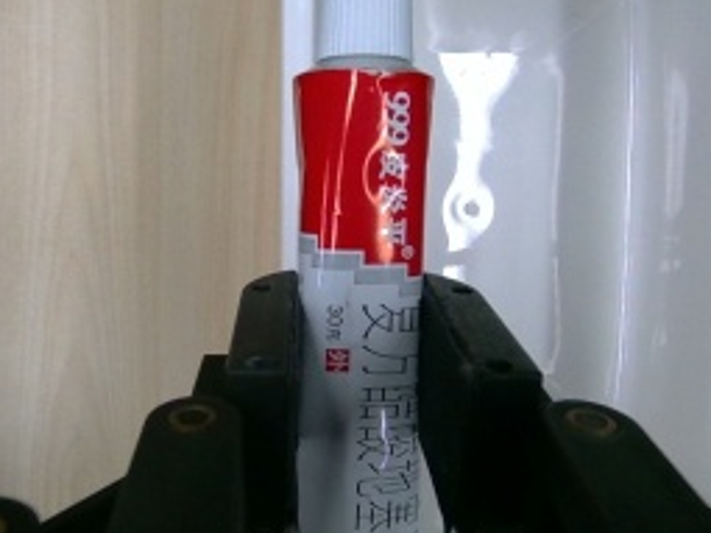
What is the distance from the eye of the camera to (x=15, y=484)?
0.26 m

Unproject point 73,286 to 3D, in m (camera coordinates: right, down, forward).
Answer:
(-0.124, 0.009, 0.256)

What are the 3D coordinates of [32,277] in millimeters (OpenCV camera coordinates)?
(-142, 5, 252)

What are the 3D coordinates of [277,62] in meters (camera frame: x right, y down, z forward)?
(-0.035, -0.091, 0.269)

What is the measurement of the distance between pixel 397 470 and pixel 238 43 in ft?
0.73

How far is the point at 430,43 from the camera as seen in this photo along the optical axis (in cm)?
27.8

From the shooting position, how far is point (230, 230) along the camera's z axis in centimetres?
26.8

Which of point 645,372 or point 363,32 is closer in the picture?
point 363,32

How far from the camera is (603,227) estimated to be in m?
0.30

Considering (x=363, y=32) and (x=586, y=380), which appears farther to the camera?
(x=586, y=380)

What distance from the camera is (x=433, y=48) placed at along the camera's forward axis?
0.914 ft

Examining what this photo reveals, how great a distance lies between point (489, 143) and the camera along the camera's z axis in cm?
28.6

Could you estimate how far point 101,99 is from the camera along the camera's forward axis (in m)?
0.25

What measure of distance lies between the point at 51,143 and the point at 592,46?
9.79 inches

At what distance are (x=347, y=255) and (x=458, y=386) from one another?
0.03m

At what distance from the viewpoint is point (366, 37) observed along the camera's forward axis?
9.1cm

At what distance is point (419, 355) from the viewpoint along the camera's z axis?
0.321ft

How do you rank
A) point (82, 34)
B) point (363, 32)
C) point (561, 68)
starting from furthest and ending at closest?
point (561, 68)
point (82, 34)
point (363, 32)

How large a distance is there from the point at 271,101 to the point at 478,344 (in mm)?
212

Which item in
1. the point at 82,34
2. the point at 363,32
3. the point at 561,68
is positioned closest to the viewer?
the point at 363,32

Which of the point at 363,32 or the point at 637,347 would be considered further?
the point at 637,347

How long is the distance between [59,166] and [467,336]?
22.8 cm

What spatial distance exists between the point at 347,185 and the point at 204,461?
0.05m
